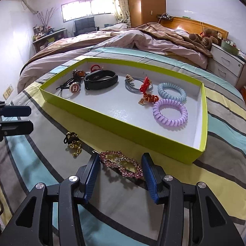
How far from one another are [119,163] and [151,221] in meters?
0.07

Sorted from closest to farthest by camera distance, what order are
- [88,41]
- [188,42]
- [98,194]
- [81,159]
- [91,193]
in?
[91,193], [98,194], [81,159], [88,41], [188,42]

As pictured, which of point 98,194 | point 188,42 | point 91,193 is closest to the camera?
point 91,193

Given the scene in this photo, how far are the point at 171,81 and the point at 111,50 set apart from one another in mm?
311

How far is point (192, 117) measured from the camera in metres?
0.16

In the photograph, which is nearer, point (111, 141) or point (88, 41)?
point (111, 141)

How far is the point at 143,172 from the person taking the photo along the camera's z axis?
0.11 m

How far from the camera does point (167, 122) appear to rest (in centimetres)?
14.5

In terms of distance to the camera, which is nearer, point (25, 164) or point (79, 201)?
point (79, 201)

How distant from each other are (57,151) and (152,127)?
0.421ft

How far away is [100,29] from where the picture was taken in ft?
6.30

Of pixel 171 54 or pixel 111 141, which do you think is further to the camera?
pixel 171 54

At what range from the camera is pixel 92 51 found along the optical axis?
1.353 ft

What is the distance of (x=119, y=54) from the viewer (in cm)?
34.6

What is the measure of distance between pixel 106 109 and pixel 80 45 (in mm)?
821

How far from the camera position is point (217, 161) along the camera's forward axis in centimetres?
10.9

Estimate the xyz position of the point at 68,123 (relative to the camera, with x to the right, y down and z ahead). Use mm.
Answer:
(-81, 0, 160)

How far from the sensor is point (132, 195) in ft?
0.32

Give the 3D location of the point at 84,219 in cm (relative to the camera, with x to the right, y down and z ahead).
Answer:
(-3.7, 9.3, 8.0)

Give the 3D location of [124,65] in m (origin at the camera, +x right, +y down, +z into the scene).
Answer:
(0.005, -0.125, 0.231)

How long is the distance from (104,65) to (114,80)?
77 millimetres

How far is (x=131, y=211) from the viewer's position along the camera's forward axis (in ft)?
0.29

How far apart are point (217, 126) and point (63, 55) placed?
2.605 ft
